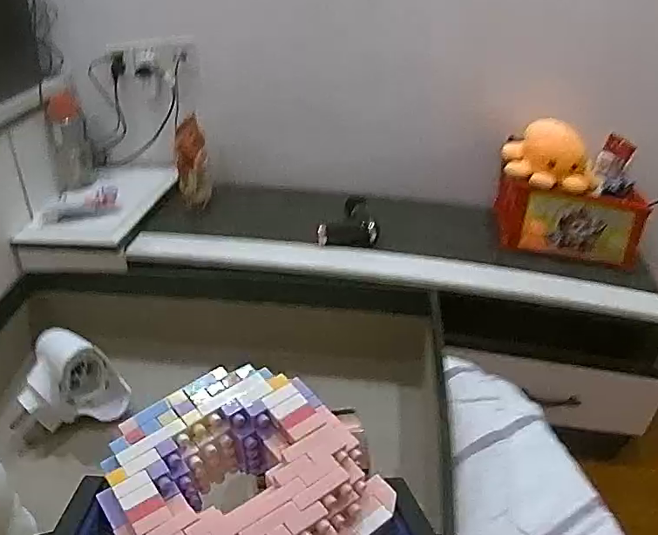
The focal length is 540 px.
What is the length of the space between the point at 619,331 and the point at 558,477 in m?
0.88

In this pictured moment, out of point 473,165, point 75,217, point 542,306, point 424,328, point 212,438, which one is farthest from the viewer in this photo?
point 473,165

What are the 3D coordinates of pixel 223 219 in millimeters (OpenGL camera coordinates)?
(-234, 111, -1194)

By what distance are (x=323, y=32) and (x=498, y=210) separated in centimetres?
56.3

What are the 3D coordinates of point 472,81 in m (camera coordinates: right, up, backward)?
(0.338, 0.432, -1.160)

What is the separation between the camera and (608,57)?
1.07m

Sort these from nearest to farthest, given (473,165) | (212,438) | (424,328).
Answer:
1. (212,438)
2. (424,328)
3. (473,165)

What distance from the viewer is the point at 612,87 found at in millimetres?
1100

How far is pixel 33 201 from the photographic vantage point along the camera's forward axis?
1.17 metres

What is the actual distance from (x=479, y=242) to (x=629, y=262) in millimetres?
361

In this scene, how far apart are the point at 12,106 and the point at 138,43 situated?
1.130 feet

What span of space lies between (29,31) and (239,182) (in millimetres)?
683

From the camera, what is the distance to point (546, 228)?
3.562ft

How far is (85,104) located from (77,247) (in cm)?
46.7

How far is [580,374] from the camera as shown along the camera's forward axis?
3.365ft

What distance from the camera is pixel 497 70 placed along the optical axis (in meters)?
1.14

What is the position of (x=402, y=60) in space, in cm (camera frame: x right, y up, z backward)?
(17.8, 47.4, -116.2)

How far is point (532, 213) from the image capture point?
1073mm

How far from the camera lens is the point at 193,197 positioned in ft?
3.98

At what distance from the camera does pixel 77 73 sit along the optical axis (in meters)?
1.25

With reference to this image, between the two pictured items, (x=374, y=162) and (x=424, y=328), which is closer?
(x=424, y=328)

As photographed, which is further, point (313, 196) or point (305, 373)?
point (313, 196)
